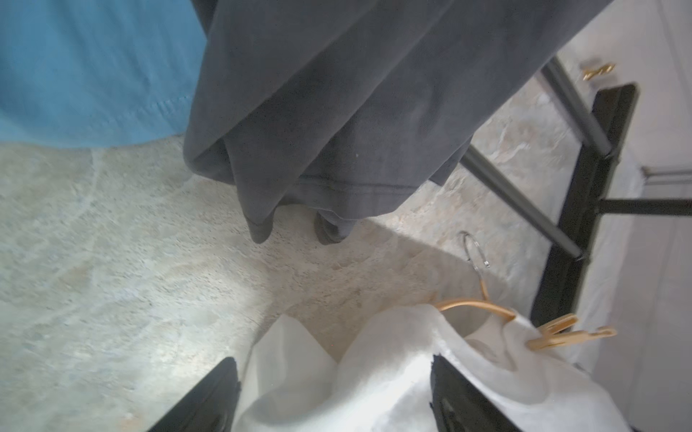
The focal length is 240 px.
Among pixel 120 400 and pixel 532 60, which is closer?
pixel 532 60

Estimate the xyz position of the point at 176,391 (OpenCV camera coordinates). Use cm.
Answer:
(-11.1, 10.7, 16.8)

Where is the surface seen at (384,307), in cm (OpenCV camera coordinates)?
(4.8, 7.6, 24.1)

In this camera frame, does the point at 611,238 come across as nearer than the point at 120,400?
No

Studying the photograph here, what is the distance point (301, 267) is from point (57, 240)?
144mm

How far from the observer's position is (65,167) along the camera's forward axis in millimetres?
134

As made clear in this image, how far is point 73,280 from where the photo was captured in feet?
0.457

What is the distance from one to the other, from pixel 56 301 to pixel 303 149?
0.162m

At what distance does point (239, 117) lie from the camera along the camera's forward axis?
10.5cm

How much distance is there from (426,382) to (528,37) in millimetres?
171

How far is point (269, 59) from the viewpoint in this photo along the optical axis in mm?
86

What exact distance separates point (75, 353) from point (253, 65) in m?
0.185

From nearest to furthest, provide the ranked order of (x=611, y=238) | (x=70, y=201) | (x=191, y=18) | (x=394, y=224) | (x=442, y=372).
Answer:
(x=442, y=372), (x=191, y=18), (x=70, y=201), (x=394, y=224), (x=611, y=238)

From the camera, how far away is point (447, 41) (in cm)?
11.2

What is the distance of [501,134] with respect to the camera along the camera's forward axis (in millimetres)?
296

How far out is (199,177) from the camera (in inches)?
6.40

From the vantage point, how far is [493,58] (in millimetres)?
123
